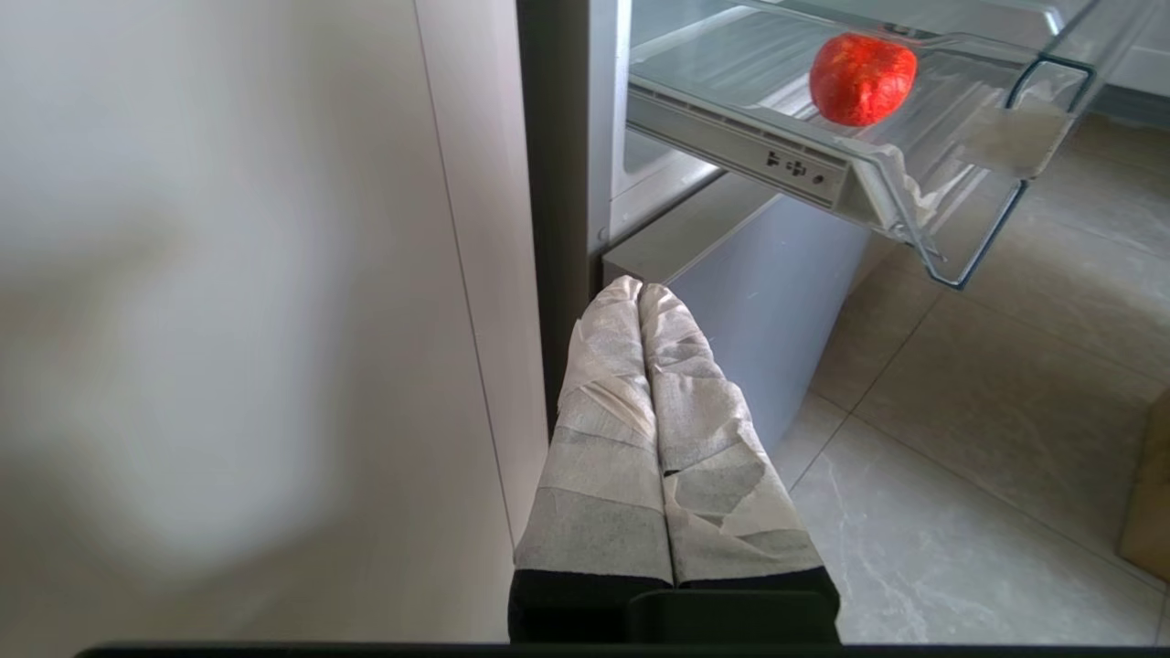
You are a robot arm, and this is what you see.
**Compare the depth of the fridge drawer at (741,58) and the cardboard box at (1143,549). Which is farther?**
the cardboard box

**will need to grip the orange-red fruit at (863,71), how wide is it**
approx. 7.7 cm

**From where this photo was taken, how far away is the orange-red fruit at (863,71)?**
approx. 46.0 cm

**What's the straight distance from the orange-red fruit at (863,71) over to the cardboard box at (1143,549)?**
approx. 115.8 cm

